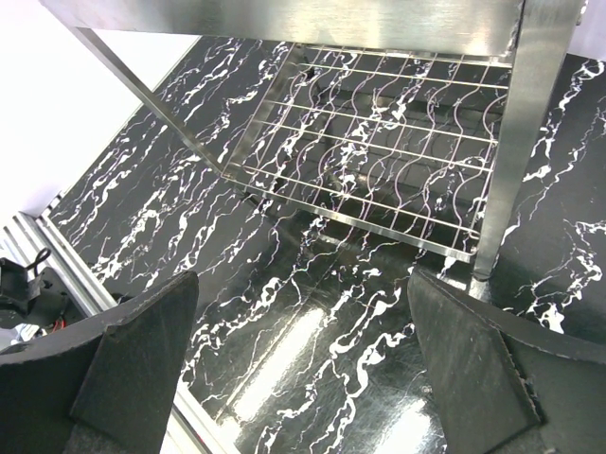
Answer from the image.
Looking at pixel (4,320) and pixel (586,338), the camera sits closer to pixel (586,338).
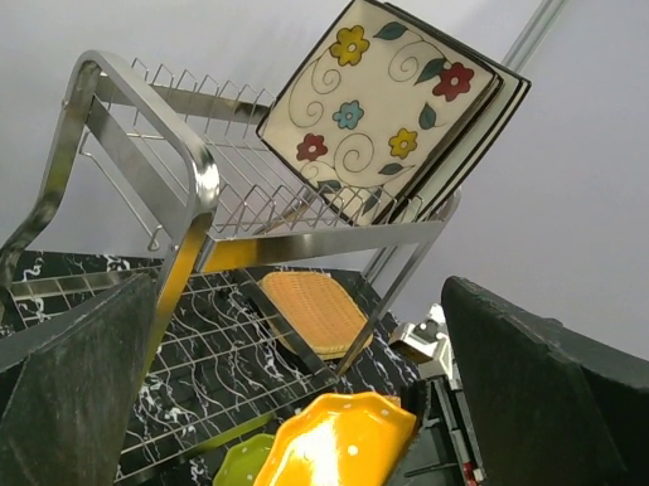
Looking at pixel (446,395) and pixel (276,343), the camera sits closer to pixel (446,395).
